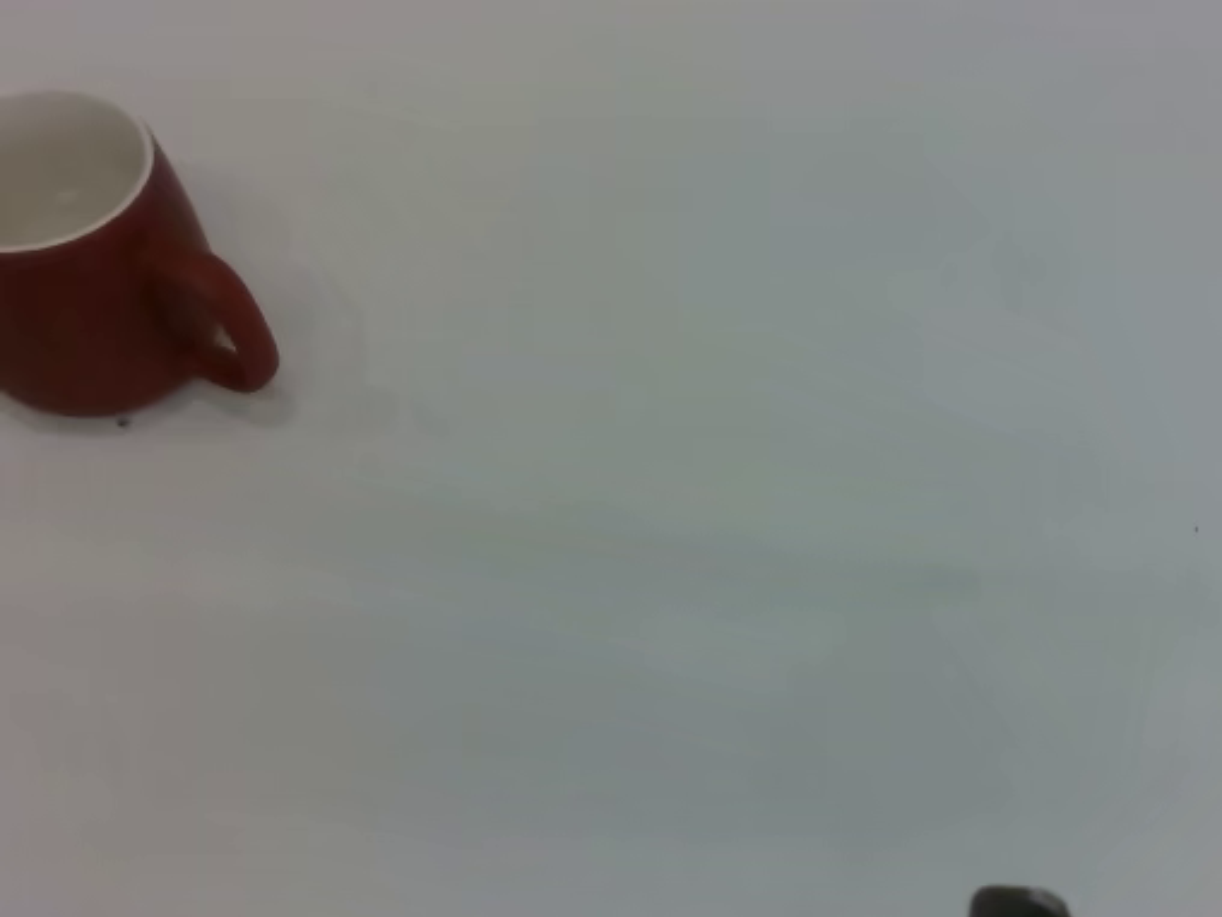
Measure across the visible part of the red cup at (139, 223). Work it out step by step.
Actual size: about 10.2 cm
Opposite edges: (139, 121), (139, 405)
Size in pixels = 405 - 121 = 284 px
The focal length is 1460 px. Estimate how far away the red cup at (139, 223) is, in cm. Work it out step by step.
Distance = focal length * actual size / size in pixels = 1460 * 10.2 / 284 = 52.4 cm
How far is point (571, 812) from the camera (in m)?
0.486
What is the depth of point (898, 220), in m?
0.634
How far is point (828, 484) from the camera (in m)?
0.561
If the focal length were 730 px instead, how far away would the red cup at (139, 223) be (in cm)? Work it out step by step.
Distance = focal length * actual size / size in pixels = 730 * 10.2 / 284 = 26.2 cm
